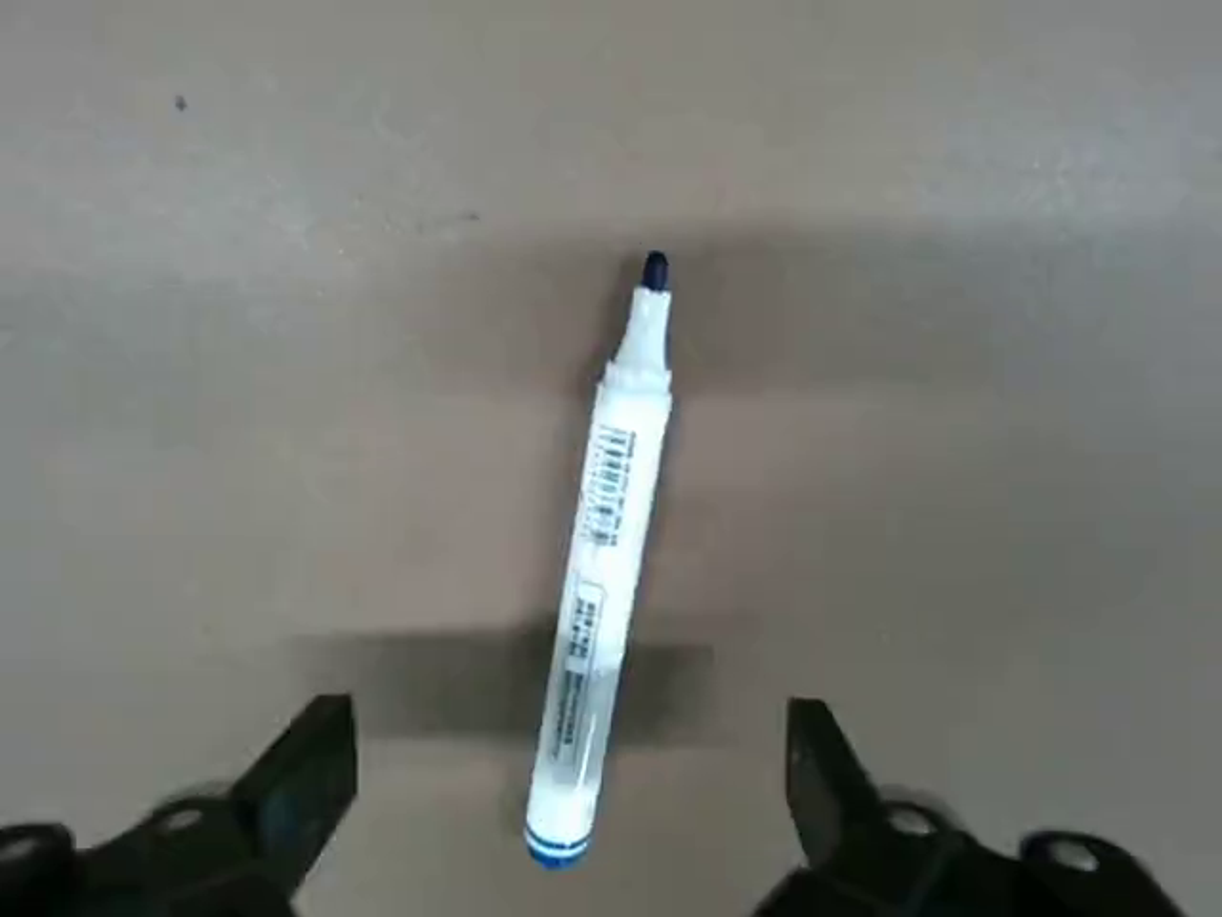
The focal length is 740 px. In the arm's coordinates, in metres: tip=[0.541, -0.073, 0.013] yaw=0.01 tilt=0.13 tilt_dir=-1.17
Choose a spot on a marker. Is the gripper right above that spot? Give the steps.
Marker: pixel (631, 419)
Spot straight below the gripper: (575, 699)
Gap right in the picture ≈ 0.012 m
Gap up in the picture ≈ 0.060 m
Picture right, in the arm's axes = (cos(yaw), sin(yaw)) = (cos(0.01), sin(0.01)) = (1.000, 0.010)
Picture up, in the arm's axes = (-sin(yaw), cos(yaw)) = (-0.010, 1.000)
Move = gap right × picture right + gap up × picture up = 0.012 × (1.000, 0.010) + 0.060 × (-0.010, 1.000) = (0.011, 0.060) m
Goal = tip + move = (0.541, -0.073) + (0.011, 0.060) = (0.552, -0.013) m
Length of the move = √(0.011² + 0.060²) = 0.061 m
Lined up (within 0.02 m)? 0.061 ≥ 0.02, so no
